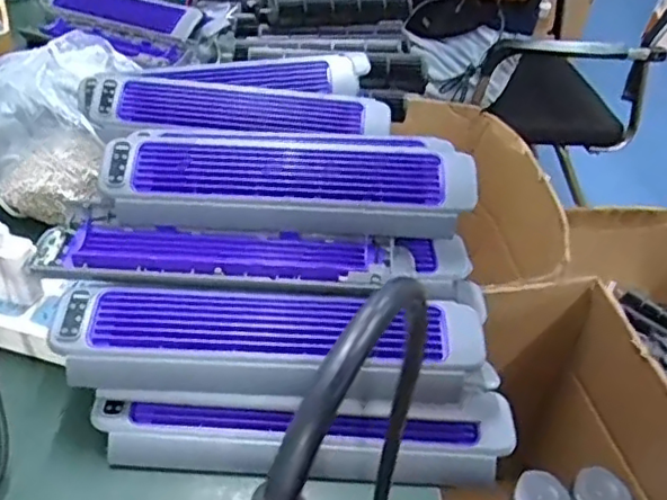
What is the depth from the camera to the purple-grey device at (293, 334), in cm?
49.6
